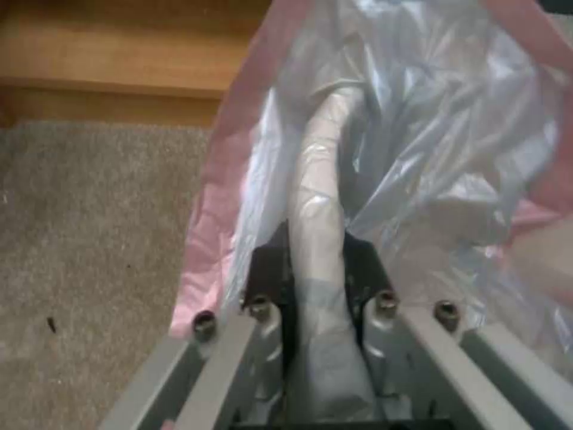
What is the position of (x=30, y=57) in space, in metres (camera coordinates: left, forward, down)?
(0.340, 0.382, -0.163)

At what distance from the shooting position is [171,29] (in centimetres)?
43.2

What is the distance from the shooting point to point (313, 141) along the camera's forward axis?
129 millimetres

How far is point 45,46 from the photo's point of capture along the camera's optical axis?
1.280 ft

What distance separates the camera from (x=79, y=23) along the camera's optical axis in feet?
1.35

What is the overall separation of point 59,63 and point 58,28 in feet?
0.17

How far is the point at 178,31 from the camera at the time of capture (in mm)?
432

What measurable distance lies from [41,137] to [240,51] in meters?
0.30

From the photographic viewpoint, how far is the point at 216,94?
16.05 inches

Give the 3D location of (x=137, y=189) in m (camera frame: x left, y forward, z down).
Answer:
(0.205, 0.400, -0.032)

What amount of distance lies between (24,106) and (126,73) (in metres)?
0.15

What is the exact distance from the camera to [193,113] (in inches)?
17.16

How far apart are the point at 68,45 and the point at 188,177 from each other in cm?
21.0

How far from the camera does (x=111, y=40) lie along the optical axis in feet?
1.34

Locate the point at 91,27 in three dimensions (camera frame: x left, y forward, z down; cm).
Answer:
(28.0, 41.2, -20.7)

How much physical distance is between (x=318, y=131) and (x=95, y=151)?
40.5 centimetres

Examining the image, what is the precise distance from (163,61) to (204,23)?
0.08 metres

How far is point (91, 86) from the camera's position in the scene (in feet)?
1.26
